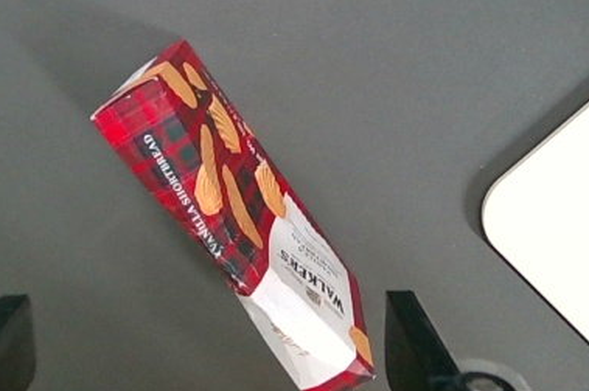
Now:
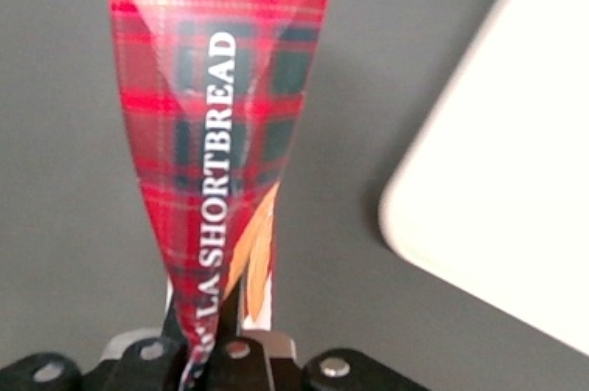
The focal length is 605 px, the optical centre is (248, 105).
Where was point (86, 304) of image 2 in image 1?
hidden
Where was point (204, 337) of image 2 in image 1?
moved
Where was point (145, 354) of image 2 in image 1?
on the gripper
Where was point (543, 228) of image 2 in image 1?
out of view
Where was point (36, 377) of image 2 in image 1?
on the gripper
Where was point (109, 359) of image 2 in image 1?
on the gripper
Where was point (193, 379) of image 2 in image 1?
on the gripper
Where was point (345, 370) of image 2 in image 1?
on the gripper
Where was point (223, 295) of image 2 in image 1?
on the gripper
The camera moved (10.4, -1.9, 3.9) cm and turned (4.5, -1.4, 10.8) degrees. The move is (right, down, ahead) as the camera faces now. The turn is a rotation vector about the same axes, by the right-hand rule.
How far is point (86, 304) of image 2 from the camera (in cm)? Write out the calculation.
Same point in image 1: hidden, so can't triangulate
Depth by eye ≈ 38.0 cm
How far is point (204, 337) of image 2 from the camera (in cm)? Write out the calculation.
Same point in image 1: it moved, so can't triangulate
Depth by eye ≈ 11.6 cm
